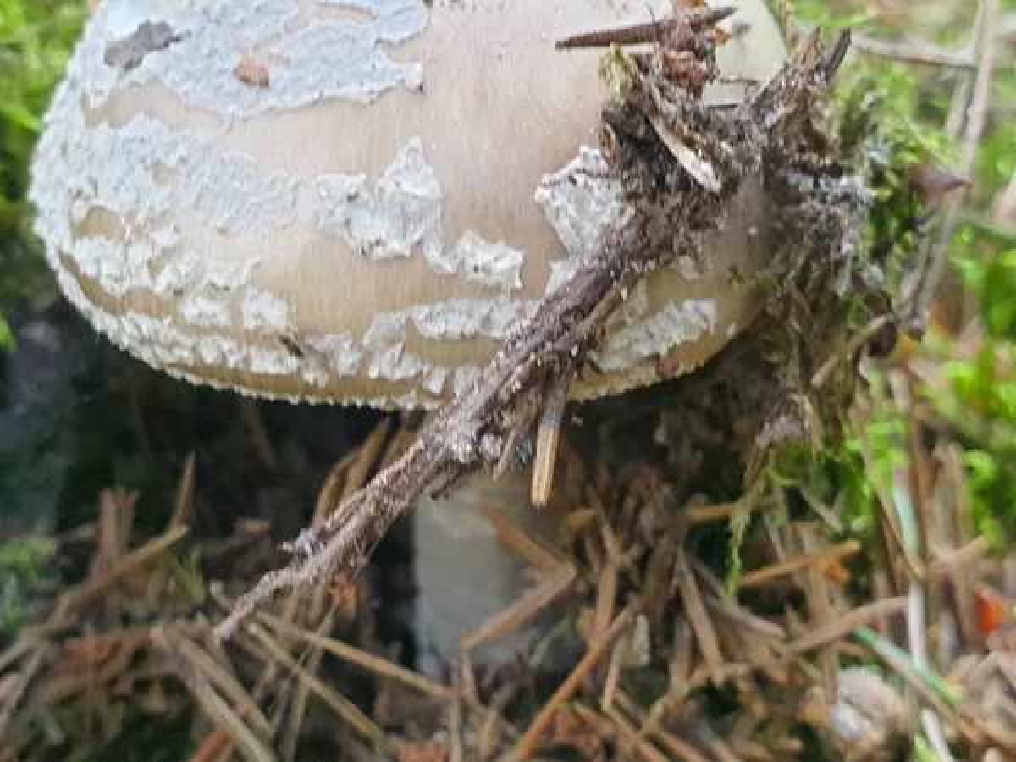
gripper aperture needed for the mushroom stalk base, in m? Just the number.
Answer:
0.015
I'm curious how wide the wood splinter located at (x=549, y=439) is. (Unit: m) Just the number.
Answer:
0.002
Which sits further from the lens, the wood splinter located at (x=549, y=439) or the mushroom stalk base?
Answer:
mushroom stalk base
